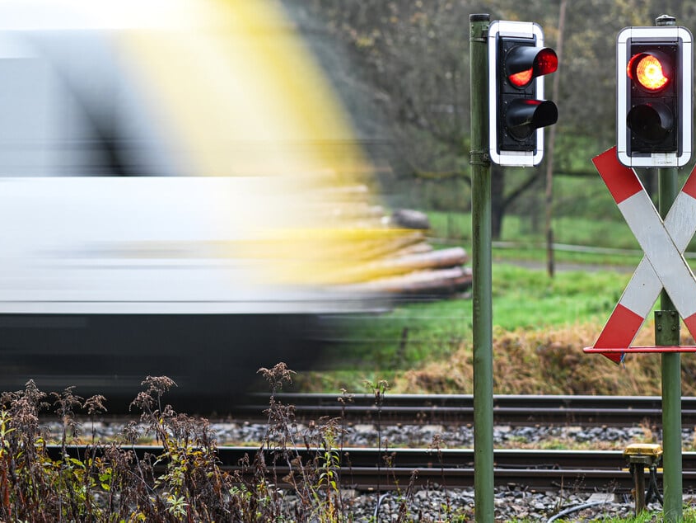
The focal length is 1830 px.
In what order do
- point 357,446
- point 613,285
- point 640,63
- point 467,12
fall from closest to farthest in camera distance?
point 640,63, point 357,446, point 613,285, point 467,12

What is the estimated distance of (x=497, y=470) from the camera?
1210 centimetres

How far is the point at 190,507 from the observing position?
8.32 meters

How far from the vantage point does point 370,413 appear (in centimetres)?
1570

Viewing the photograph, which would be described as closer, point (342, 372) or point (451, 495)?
point (451, 495)

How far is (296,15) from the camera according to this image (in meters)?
12.3

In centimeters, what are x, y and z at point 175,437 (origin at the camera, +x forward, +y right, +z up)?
(875, -83, -84)

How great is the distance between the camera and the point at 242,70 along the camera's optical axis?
11605 mm

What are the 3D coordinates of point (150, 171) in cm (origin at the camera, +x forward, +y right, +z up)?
(1102, -119, 54)

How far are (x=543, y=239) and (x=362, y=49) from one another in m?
7.95

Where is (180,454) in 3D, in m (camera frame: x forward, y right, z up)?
(8.73, -0.80, -0.92)

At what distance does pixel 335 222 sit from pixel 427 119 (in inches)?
1160

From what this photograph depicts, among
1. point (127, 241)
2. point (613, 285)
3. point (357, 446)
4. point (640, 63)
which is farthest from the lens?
point (613, 285)

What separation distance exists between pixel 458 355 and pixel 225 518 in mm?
12469

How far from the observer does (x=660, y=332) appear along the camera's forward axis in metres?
9.31

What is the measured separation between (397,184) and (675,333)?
4.93 metres

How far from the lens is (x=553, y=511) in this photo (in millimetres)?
10954

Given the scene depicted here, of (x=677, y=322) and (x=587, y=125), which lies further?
(x=587, y=125)

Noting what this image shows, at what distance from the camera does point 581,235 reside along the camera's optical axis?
153ft

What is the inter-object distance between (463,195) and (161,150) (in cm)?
3320

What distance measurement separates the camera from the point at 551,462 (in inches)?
498

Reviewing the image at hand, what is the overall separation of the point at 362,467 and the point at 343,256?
1.97 metres

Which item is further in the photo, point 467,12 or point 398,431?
point 467,12
